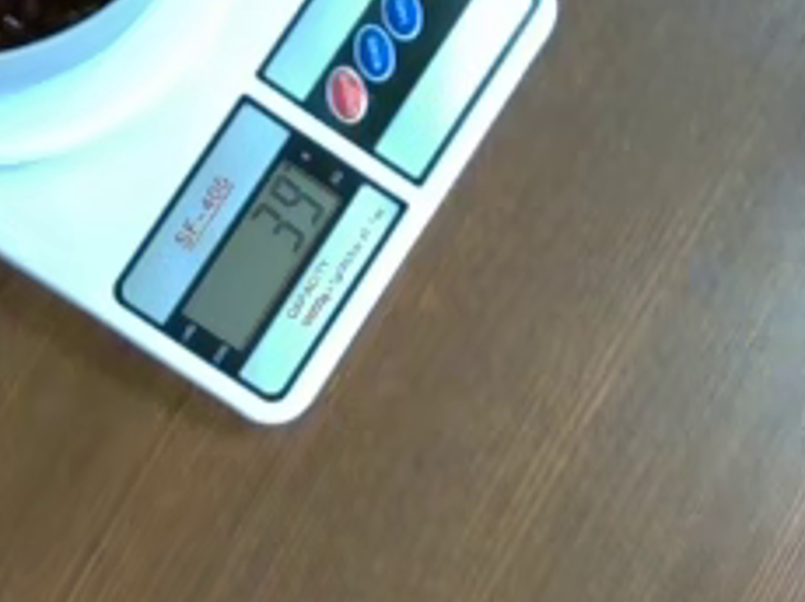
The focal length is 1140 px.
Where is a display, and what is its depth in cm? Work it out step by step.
Pixel: (292, 211)
Edge pixels: (210, 333), (313, 179)
Apparent span = sqrt((313 - 210)**2 + (333 - 179)**2) = 185 px
Real span ~ 5.2 cm
Distance from the camera = focal length * real span / apparent span = 1140 * 5.2 / 185 = 32.0 cm
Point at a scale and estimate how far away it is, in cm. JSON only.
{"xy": [292, 96], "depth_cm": 31.7}
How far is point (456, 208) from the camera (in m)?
0.334
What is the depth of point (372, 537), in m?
0.324
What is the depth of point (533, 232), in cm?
33.3
